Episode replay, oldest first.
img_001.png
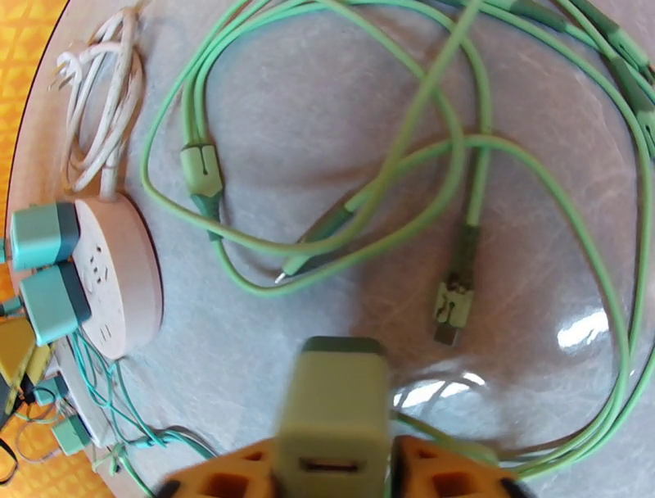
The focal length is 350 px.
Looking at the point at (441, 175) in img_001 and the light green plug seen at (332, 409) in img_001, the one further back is the point at (441, 175) in img_001.
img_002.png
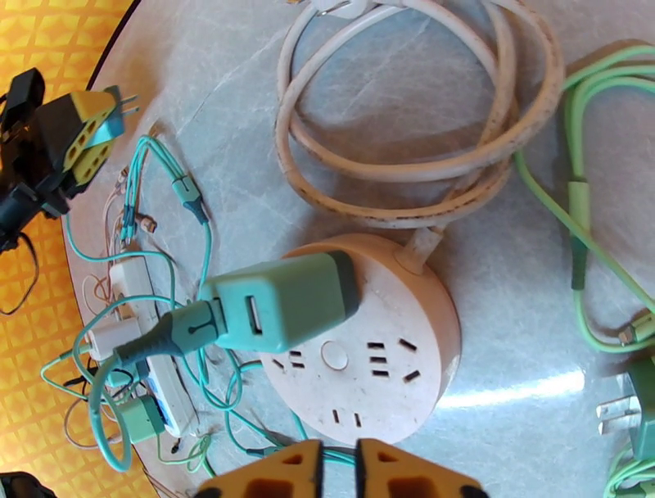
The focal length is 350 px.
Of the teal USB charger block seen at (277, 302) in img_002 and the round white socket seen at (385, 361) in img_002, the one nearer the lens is the teal USB charger block.
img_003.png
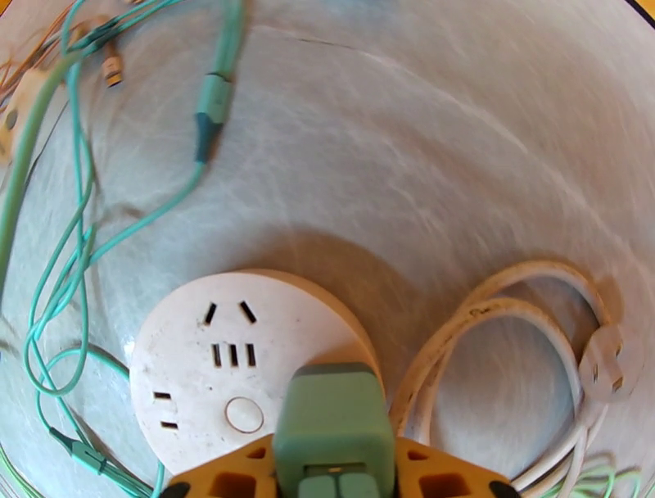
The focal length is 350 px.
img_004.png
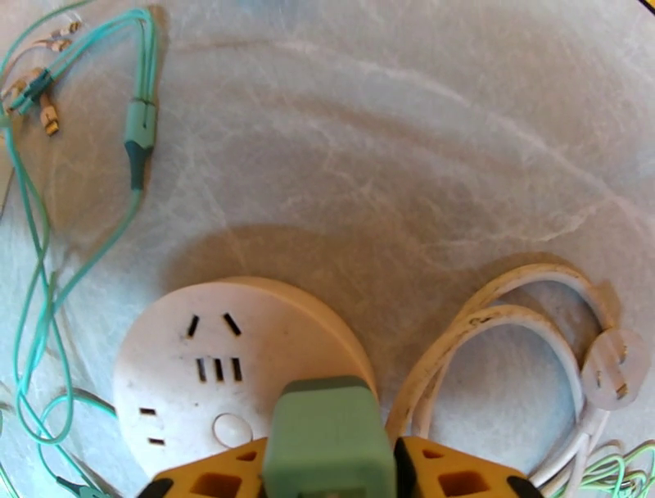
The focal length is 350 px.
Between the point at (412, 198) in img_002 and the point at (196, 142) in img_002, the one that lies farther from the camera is the point at (196, 142) in img_002.
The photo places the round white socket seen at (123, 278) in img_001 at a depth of 148 millimetres.
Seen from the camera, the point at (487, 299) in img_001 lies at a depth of 100 millimetres.
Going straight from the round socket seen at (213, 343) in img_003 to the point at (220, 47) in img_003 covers 140 millimetres.
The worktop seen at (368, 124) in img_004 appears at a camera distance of 127 millimetres.
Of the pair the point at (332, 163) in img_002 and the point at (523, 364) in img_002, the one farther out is the point at (332, 163) in img_002.
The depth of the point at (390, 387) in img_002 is 137 millimetres.
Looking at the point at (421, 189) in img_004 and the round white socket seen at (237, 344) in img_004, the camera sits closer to the round white socket seen at (237, 344) in img_004.
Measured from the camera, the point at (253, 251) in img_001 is 135 millimetres away.
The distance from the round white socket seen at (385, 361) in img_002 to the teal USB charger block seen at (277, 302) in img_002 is 59 millimetres.
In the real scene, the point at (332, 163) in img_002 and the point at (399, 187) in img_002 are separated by 33 millimetres, point to point.
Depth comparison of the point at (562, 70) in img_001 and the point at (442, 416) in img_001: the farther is the point at (442, 416) in img_001.
